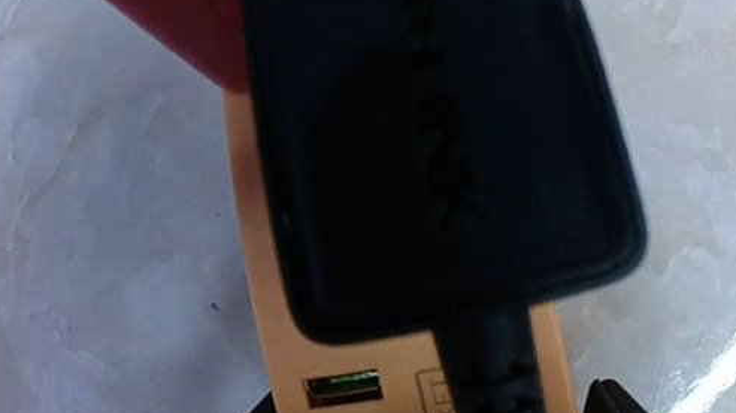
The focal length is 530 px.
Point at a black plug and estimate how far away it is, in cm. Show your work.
Location: (447, 173)
Edge pixels: (273, 231), (626, 154)
Size in the image = √((626 - 273)² + (231 - 154)²) = 361 px
Physical size ≈ 3.4 cm
Depth = focal length × physical size / size in the image = 530 × 3.4 / 361 = 5.0 cm
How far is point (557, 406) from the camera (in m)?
0.081
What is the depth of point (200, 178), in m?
0.118
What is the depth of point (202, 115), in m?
0.121
